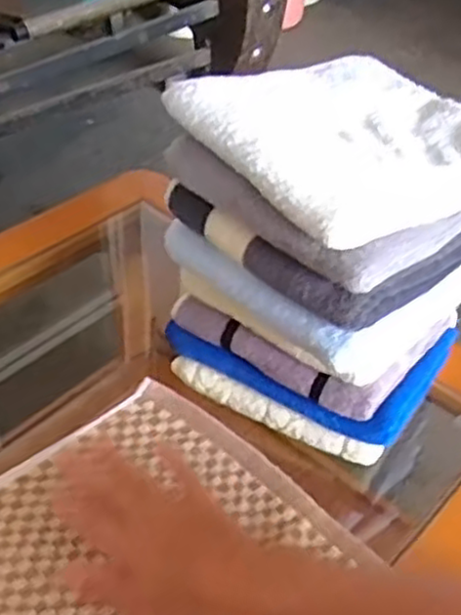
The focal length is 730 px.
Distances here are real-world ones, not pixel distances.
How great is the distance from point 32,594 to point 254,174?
297 mm

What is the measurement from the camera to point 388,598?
36.8 centimetres

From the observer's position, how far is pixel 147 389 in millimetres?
582

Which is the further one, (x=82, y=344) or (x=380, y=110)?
(x=82, y=344)

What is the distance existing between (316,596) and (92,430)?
0.24 meters

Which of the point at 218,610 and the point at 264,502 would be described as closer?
the point at 218,610

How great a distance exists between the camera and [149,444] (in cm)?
55.4

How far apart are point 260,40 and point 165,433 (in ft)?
4.34

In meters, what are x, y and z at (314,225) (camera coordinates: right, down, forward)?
(0.047, -0.045, 0.407)

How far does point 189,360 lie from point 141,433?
0.07 meters

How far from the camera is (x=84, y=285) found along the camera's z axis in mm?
1211

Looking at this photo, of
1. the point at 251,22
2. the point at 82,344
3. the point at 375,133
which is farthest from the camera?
the point at 251,22

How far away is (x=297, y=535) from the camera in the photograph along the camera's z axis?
1.622ft

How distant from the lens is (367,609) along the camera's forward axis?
1.212ft

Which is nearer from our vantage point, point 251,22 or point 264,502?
point 264,502

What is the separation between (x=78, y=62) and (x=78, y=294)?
48.7 cm

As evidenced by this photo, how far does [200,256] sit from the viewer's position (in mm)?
518

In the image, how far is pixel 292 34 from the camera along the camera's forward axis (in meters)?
2.32

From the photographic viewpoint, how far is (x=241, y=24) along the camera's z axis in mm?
1639

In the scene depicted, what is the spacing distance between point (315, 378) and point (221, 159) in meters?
0.17

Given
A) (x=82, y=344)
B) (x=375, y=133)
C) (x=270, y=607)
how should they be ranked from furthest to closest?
(x=82, y=344) → (x=375, y=133) → (x=270, y=607)

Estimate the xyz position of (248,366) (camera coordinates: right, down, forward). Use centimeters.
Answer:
(1.4, 4.6, 56.1)

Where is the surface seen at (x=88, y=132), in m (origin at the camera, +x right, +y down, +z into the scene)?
(-0.316, -0.389, 1.664)
